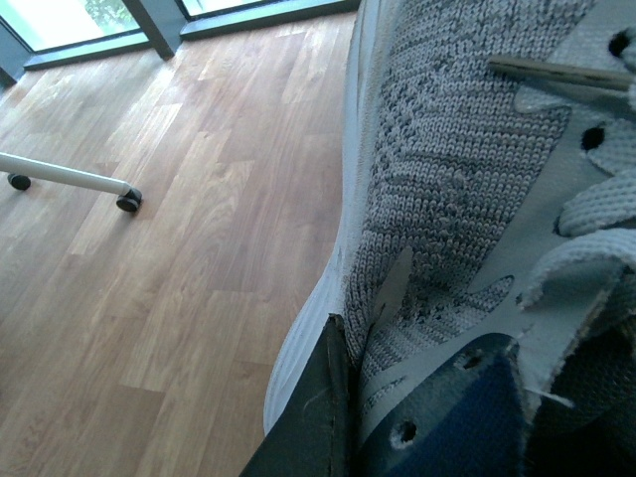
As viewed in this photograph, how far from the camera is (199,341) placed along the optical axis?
708 millimetres

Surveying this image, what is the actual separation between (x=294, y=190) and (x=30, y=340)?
664mm

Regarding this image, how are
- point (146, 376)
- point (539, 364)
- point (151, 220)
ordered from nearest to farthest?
1. point (539, 364)
2. point (146, 376)
3. point (151, 220)

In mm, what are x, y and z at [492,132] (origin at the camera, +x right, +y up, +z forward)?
(33, 21, 75)

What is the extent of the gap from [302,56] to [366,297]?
1143 mm

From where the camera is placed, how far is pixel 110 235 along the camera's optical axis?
3.123 feet

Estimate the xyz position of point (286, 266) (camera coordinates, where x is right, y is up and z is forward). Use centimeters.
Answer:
(-5.7, -4.3, 72.4)

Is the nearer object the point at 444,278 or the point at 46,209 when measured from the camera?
the point at 444,278

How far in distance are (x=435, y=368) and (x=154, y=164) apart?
1096 millimetres

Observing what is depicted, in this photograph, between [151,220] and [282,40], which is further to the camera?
[282,40]

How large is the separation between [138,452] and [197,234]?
0.418 metres

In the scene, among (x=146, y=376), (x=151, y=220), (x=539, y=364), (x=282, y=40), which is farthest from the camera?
(x=282, y=40)

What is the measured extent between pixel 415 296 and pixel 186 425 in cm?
66.2

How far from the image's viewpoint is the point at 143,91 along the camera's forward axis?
1.293m

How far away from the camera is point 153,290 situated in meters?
0.809

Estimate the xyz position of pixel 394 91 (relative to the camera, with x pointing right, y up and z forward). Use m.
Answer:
(0.018, 0.036, 0.093)

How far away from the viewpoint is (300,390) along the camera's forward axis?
0.074 metres

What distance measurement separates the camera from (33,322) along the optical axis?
0.884 m

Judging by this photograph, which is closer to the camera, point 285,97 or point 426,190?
point 426,190

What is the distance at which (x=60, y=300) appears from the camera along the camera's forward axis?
0.893 meters

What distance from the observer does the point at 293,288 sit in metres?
0.694

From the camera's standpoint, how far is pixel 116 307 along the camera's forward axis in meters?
0.821

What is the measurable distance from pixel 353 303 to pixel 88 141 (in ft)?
4.562
